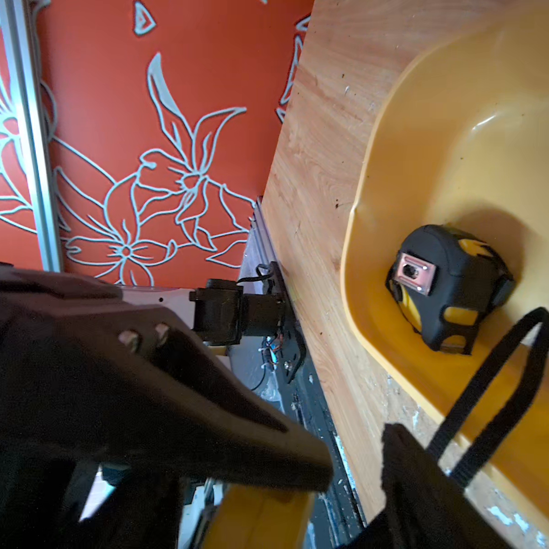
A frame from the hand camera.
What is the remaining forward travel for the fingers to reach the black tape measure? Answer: Approx. 3.4 in.
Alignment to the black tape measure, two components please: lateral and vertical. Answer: Jog 3.4 in to the right and 0.3 in up.
